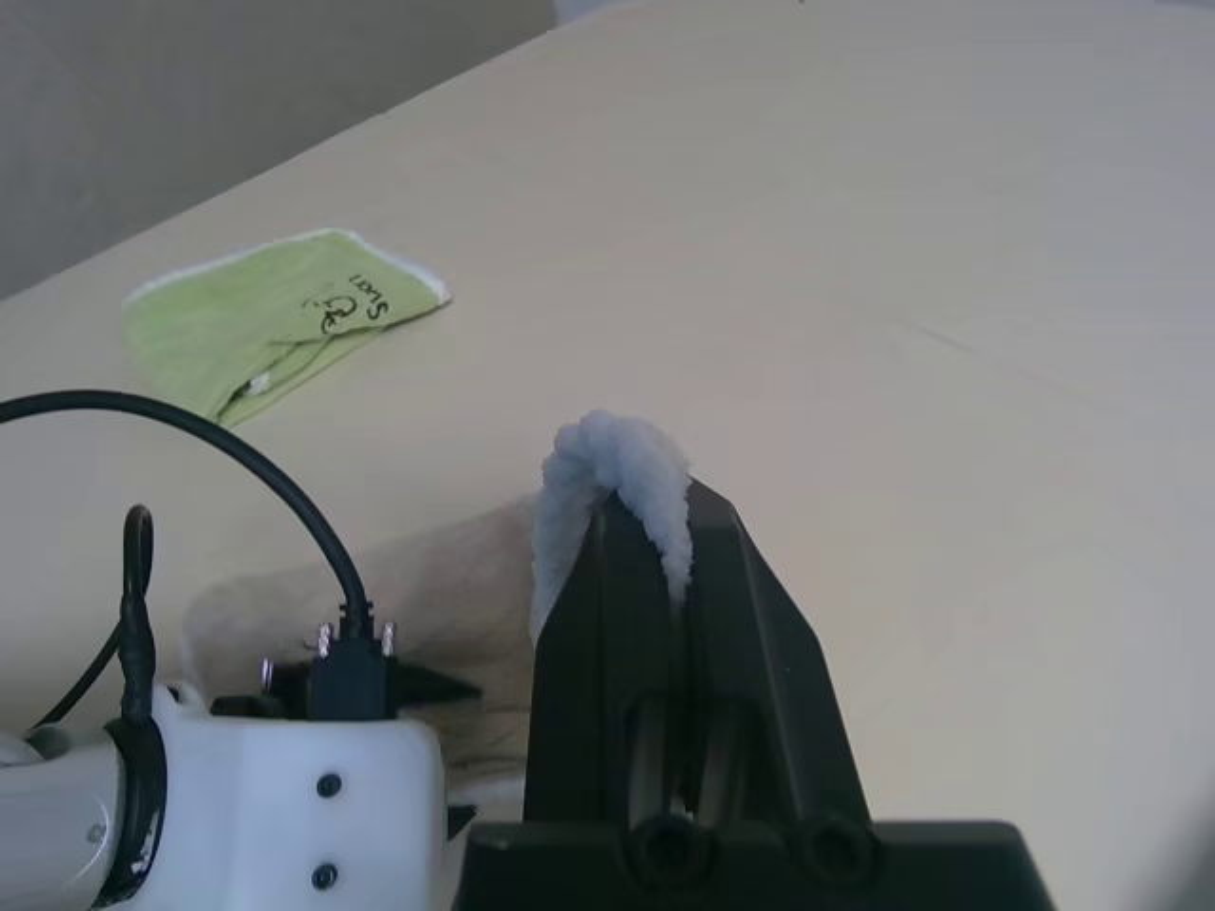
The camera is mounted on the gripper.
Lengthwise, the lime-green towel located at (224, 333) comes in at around 0.163 m.
